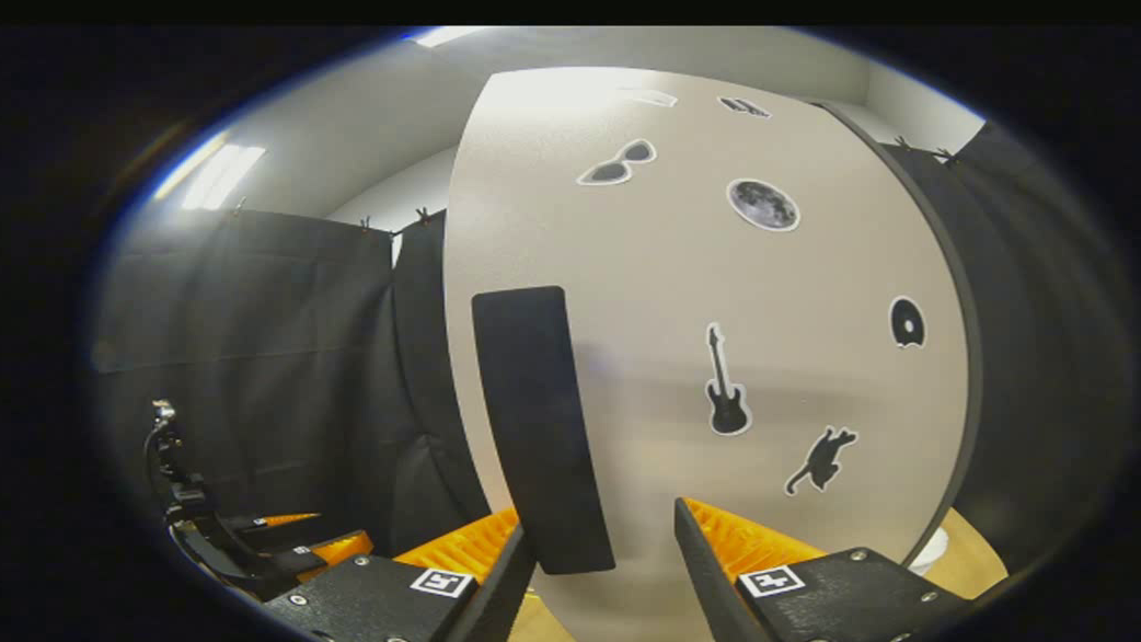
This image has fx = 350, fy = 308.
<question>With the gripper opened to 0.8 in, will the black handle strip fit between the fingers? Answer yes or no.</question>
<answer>no</answer>
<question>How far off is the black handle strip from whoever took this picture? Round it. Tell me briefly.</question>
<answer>The camera is 5 in from the black handle strip.</answer>
